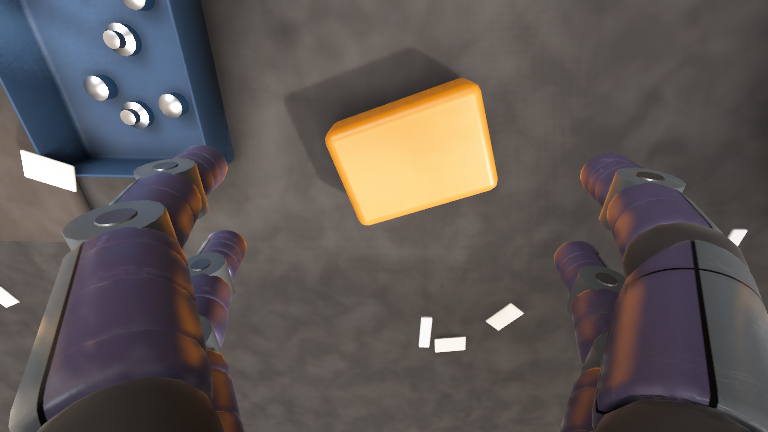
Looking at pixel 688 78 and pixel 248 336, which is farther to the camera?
pixel 248 336

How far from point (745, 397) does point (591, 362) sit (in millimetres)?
69

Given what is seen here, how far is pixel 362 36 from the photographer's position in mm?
288

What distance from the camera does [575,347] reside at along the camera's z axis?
470 millimetres

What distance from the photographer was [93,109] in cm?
32.1

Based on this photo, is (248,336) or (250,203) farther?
(248,336)

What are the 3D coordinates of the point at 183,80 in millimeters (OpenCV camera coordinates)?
(-191, -129, 306)

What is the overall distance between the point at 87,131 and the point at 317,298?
0.31 meters

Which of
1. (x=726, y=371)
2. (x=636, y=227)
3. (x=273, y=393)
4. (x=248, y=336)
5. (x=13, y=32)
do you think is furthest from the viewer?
(x=273, y=393)

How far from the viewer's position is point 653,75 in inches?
11.72

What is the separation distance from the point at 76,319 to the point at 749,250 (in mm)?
591

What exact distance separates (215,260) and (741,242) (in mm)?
551

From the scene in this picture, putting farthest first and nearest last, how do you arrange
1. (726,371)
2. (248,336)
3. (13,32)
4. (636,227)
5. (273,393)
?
(273,393) > (248,336) > (13,32) > (636,227) > (726,371)

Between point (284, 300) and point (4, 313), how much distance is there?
0.41m

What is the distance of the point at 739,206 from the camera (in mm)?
358

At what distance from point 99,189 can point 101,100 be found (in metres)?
0.12

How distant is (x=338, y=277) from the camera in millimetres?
418

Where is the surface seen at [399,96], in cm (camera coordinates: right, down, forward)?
(1.5, -11.6, 31.1)

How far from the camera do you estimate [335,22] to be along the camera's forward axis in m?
0.28

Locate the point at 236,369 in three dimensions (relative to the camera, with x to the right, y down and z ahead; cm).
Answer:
(-23.4, 24.4, 51.1)

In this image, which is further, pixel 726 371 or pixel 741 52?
pixel 741 52

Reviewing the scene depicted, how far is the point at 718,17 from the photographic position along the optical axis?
27.5 centimetres

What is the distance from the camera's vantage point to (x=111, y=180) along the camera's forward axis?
360 millimetres
